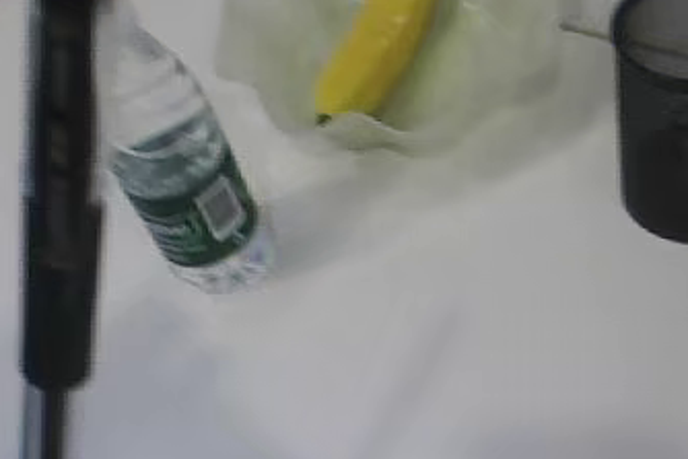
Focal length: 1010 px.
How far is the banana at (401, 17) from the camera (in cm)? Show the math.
True size ~ 4.3 cm
Edge pixels: (363, 3), (429, 28)
Size in the image = sqrt((429 - 363)**2 + (28 - 3)**2) = 71 px
Distance = focal length * true size / size in the image = 1010 * 4.3 / 71 = 61.2 cm
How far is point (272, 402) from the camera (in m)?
0.518
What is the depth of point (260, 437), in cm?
50.8
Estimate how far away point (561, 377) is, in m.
0.484
